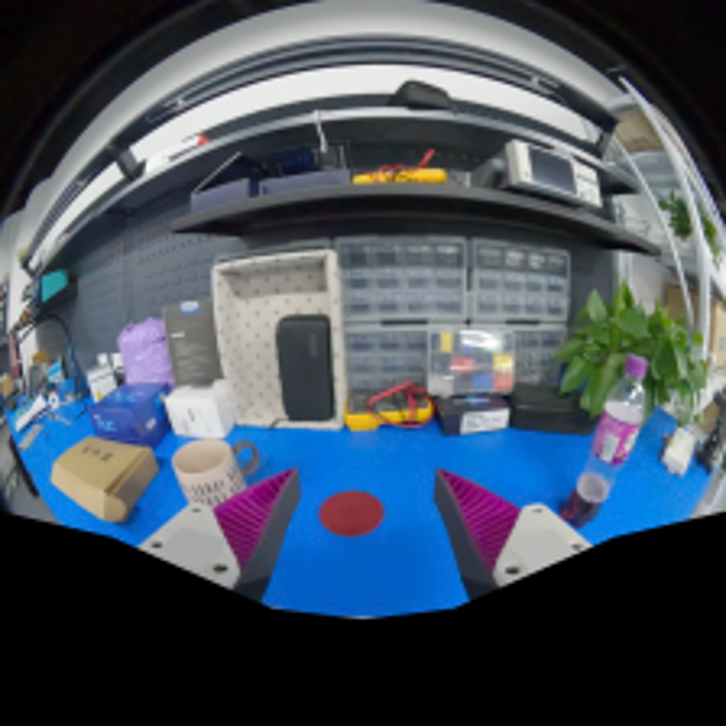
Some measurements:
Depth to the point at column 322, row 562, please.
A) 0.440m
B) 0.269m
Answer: B
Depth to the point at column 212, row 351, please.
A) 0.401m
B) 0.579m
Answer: B
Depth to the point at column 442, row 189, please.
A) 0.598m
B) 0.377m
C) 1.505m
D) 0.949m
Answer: B
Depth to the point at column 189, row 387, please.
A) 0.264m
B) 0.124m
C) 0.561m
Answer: C
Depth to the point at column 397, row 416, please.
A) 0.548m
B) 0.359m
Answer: A
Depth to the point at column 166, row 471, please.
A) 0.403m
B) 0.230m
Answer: A
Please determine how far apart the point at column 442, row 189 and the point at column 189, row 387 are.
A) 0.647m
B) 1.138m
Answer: A
